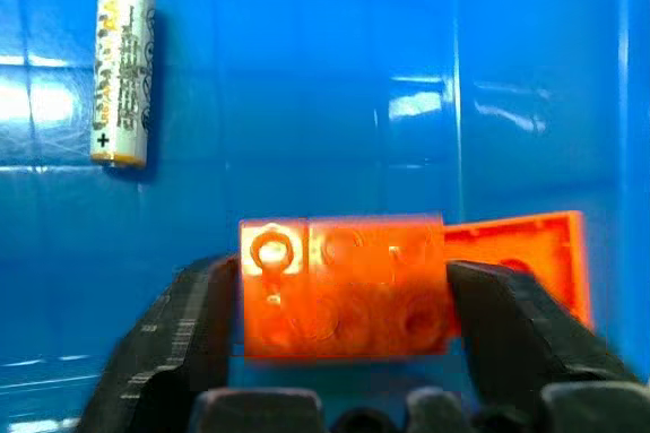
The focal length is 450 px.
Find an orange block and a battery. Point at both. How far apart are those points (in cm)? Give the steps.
Orange block: at (346, 289), depth ≈ 10.1 cm
Battery: at (123, 78), depth ≈ 11.9 cm
Gap across the image ≈ 8.1 cm
Depth gap = 11.9 − 10.1 = 1.8 cm
Total distance = √(gap across the image² + depth gap²) = √(8.1² + 1.8²) = 8.3 cm
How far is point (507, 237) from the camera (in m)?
0.12
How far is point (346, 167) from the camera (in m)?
0.14
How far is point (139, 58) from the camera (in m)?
0.12
